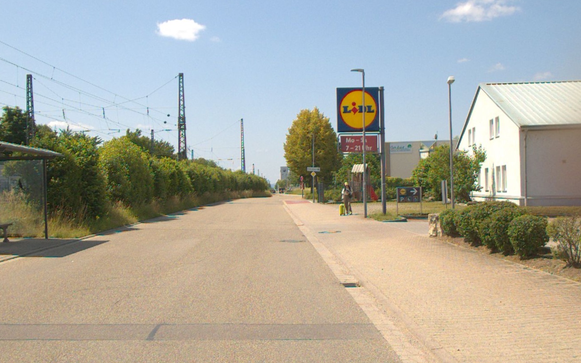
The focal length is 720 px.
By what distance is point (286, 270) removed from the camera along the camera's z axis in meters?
14.2

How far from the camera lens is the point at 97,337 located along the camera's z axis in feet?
25.3

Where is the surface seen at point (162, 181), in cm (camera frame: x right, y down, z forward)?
(-766, -2, 4281)

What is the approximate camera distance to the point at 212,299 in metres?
10.4

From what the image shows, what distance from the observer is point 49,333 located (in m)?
7.98

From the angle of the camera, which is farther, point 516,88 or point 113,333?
point 516,88

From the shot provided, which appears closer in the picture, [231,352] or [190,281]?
[231,352]

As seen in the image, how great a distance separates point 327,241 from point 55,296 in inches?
469

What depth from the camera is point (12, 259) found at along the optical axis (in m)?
15.9

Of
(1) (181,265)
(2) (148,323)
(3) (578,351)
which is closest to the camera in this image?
(3) (578,351)

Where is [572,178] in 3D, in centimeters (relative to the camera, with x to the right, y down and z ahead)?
(1410, -16, 3628)

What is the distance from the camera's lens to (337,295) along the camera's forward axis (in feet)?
35.8

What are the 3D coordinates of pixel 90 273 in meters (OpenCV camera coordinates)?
(-3.83, 1.67, 13.72)

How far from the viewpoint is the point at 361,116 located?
109 feet

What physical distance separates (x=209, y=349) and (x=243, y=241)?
1463 centimetres

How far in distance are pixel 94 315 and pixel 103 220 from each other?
58.3 feet

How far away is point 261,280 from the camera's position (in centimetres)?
1281

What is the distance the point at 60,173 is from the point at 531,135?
2271 cm

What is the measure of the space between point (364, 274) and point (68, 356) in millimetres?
7225

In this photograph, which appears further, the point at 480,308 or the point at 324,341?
the point at 480,308

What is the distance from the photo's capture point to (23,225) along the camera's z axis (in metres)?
21.9

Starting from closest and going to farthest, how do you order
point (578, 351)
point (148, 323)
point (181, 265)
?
point (578, 351), point (148, 323), point (181, 265)

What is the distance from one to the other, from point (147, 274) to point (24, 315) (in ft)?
15.2
